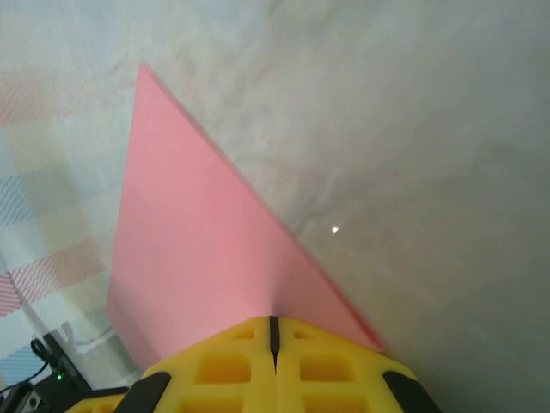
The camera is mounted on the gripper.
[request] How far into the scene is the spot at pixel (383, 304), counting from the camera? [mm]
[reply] about 67 millimeters
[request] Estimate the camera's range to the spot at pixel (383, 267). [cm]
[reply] about 6.4 centimeters
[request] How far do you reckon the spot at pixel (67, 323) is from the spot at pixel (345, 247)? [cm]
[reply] about 39.8 centimeters
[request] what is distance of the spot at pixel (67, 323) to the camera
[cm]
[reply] about 36.5 centimeters
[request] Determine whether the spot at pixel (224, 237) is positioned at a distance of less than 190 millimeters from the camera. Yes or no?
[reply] yes
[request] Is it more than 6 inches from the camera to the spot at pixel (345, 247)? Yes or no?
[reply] no
